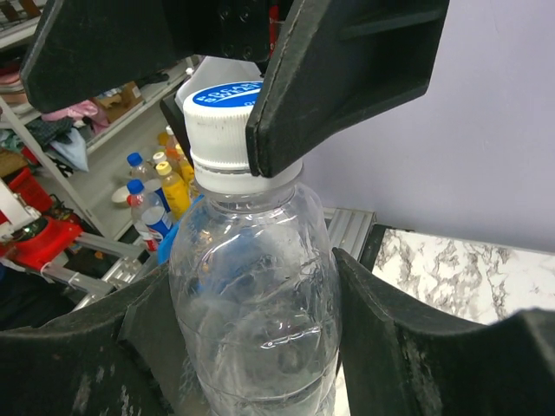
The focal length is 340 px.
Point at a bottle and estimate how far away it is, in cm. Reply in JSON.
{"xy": [255, 277], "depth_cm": 9.4}
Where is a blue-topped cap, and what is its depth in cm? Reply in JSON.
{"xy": [135, 186], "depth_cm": 70.6}
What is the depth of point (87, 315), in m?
0.079
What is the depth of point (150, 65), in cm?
13.9
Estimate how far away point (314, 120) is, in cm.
8.4
